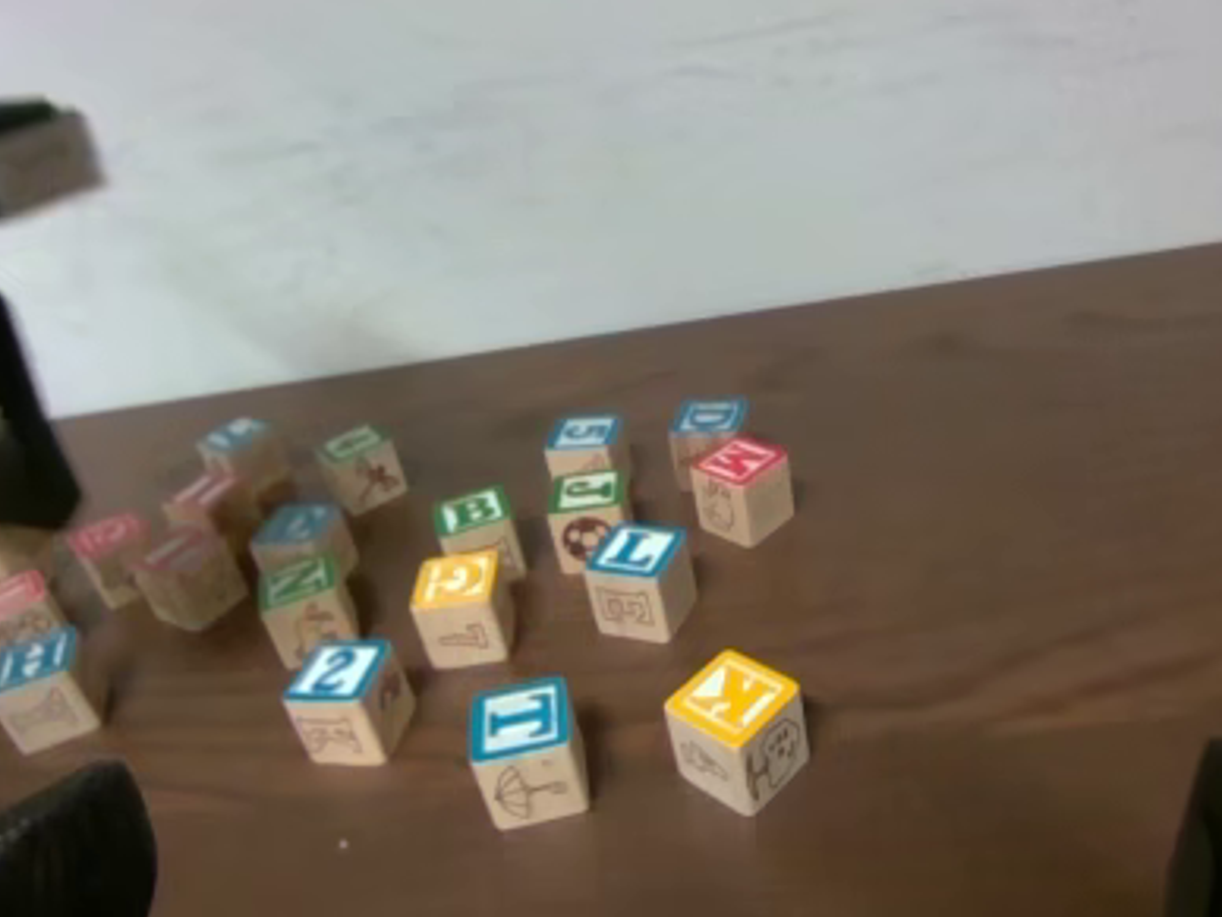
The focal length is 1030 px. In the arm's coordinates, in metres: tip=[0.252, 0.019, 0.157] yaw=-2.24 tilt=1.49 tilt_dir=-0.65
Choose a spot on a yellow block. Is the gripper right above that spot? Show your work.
Yellow block: pixel (735, 691)
Spot straight below the gripper: below the image
Error right in the image ≈ 0.000 m
Error up in the image ≈ 0.167 m
Image right, in the arm's axes = (cos(yaw), sin(yaw)) = (cos(-2.24), sin(-2.24)) = (-0.620, -0.784)
Image up, in the arm's axes = (-sin(yaw), cos(yaw)) = (0.784, -0.620)
Move = error right * image right + error up * image up = 0.000 * (-0.620, -0.784) + 0.167 * (0.784, -0.620) = (0.131, -0.104) m
Target = tip + move = (0.252, 0.019) + (0.131, -0.104) = (0.383, -0.085) m
Length of the move = sqrt(0.131^2 + (-0.104)^2) = 0.167 m
Lined up (within 0.02 m)? 0.167 >= 0.02, so no
